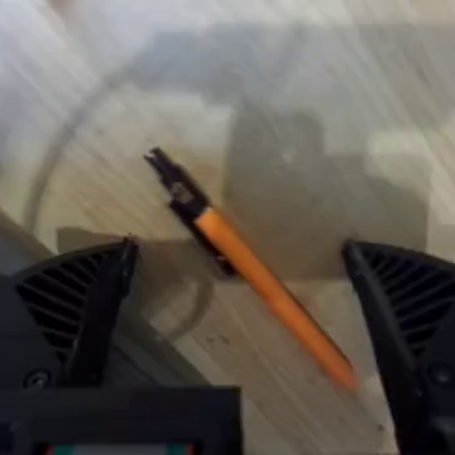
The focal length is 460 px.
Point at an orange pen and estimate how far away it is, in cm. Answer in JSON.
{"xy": [188, 204], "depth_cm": 19.6}
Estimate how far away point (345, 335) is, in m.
0.223
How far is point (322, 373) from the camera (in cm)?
22.9
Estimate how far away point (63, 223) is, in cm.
20.9
